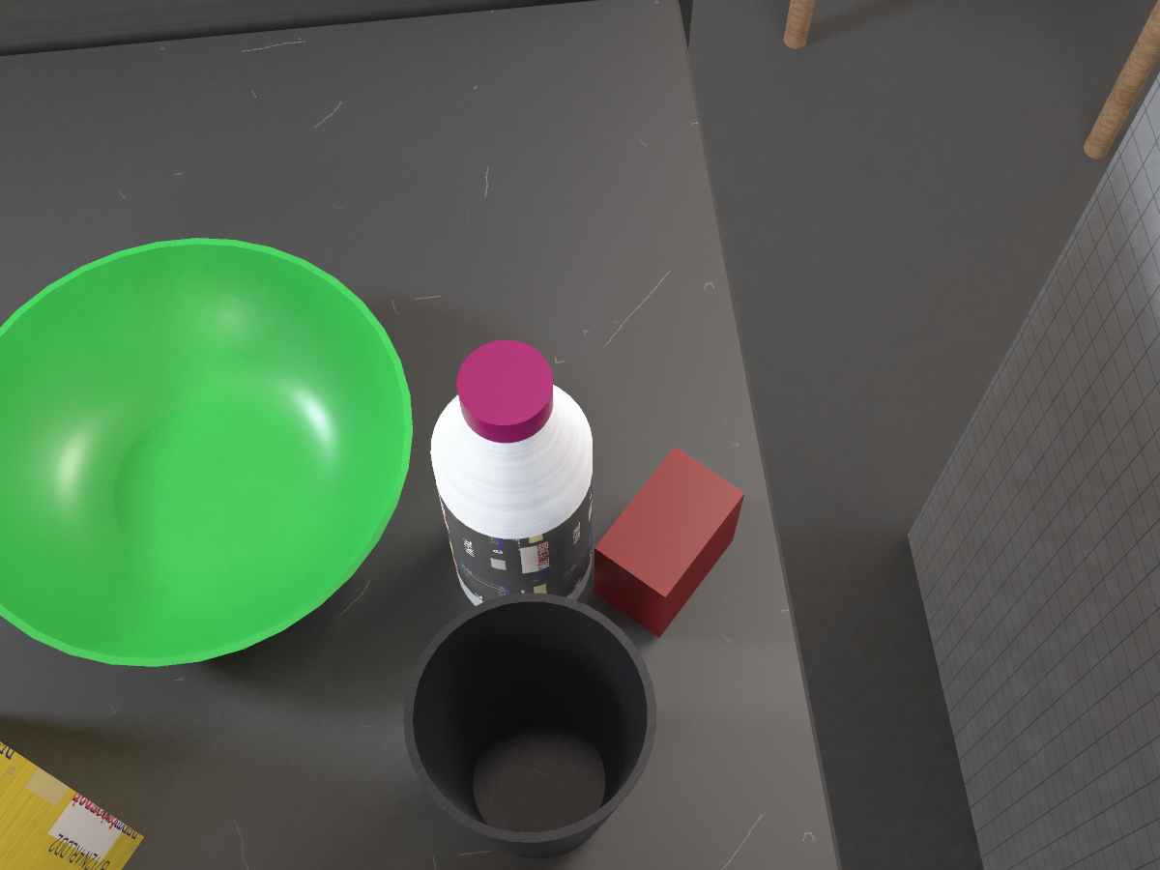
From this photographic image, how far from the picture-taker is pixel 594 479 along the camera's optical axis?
0.617m

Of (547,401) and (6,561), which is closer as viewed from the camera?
(547,401)

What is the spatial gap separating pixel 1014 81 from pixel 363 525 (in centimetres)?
141.6

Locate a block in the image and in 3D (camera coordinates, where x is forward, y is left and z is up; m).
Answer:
(666,541), at (0.551, -0.032, -0.040)

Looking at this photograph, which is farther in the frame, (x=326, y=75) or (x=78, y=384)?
(x=326, y=75)

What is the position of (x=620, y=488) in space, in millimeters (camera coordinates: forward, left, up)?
(615, -17, -22)

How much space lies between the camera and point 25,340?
598mm

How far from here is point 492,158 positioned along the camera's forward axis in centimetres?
68.7

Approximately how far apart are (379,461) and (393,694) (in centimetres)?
9.3

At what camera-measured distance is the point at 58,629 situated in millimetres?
549

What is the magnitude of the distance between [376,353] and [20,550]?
15.9 centimetres

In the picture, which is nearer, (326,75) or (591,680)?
(591,680)

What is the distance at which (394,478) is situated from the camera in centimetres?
56.8

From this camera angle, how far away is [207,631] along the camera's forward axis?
1.861ft

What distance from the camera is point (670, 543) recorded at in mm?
551

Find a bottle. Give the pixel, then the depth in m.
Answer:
(514, 477), 0.478 m

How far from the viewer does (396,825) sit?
55.6 cm

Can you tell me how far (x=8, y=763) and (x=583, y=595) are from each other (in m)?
0.239

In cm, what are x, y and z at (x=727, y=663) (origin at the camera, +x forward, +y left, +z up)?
(58.3, -5.8, -9.1)
